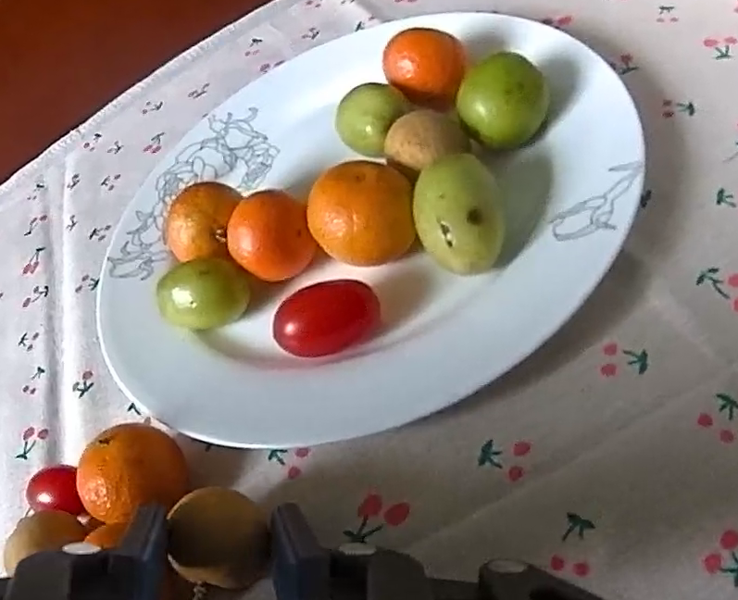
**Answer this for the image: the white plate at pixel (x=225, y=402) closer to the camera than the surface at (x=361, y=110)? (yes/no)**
yes

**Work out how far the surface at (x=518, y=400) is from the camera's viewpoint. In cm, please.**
Roughly 17.5 cm from the viewpoint.

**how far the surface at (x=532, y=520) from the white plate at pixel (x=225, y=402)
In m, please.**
I get 0.096 m.

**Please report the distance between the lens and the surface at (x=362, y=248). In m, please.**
I'd estimate 0.208 m.

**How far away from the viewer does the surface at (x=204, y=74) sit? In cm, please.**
Estimated at 37.1 cm.

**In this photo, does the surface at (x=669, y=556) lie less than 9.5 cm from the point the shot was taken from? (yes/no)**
no

